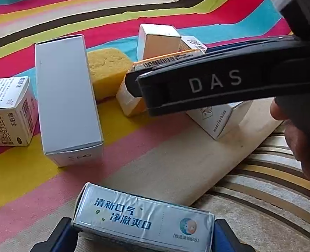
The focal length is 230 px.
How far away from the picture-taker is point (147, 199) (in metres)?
0.11

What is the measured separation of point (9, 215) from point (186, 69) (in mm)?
137

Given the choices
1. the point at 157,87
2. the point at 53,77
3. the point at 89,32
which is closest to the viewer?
the point at 157,87

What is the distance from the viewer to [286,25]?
477 millimetres

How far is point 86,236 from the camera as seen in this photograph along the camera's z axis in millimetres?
109

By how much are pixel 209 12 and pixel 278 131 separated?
0.39m

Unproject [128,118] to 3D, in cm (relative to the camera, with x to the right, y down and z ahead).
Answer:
(-2.2, -0.7, 19.5)

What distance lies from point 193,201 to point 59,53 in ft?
0.47

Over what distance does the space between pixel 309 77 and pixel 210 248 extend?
8.9cm

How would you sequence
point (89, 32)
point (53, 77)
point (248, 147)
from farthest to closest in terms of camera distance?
point (89, 32) > point (248, 147) > point (53, 77)

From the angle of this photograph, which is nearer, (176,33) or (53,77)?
(53,77)

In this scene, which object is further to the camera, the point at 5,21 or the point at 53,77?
the point at 5,21

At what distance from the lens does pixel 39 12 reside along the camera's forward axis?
385 millimetres

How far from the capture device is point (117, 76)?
7.60 inches

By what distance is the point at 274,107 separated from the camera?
153 mm

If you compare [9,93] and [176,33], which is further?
[176,33]

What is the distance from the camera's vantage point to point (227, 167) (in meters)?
0.18

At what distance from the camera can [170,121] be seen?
20.1cm

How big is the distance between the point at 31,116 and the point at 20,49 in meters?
0.17

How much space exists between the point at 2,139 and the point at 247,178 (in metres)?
0.20

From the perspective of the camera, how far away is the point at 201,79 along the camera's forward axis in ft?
0.29

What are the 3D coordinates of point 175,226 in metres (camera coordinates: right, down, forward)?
(0.010, 0.048, 0.100)

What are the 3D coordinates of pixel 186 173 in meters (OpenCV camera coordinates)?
(0.023, 0.035, 0.166)
